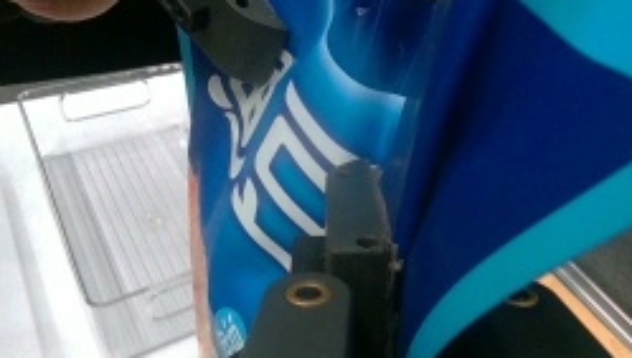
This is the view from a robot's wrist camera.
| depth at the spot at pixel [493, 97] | 6 centimetres |
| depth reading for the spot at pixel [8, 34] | 132 centimetres |
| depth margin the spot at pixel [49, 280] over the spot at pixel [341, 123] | 33 centimetres |
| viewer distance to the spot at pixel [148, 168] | 55 centimetres |
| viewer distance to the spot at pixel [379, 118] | 11 centimetres |
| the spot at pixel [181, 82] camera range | 67 centimetres |
